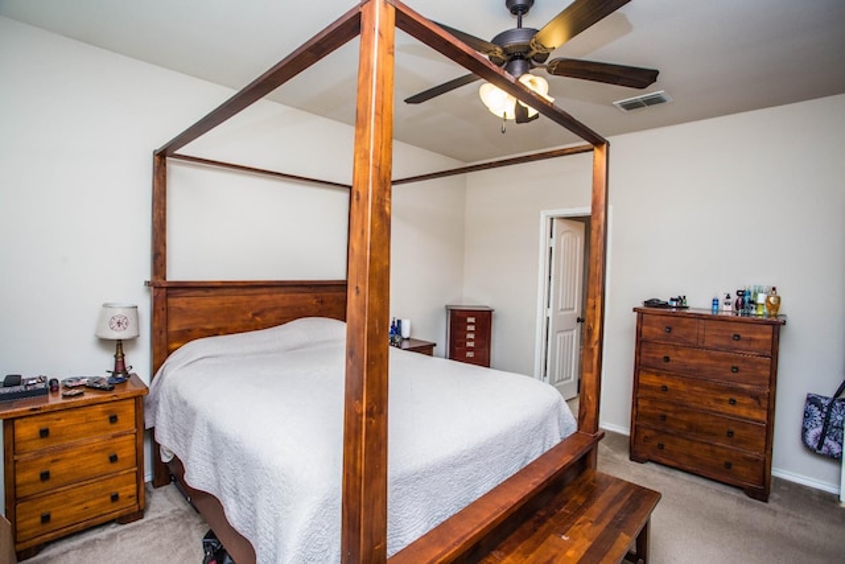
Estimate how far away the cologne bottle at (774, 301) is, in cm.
293.6
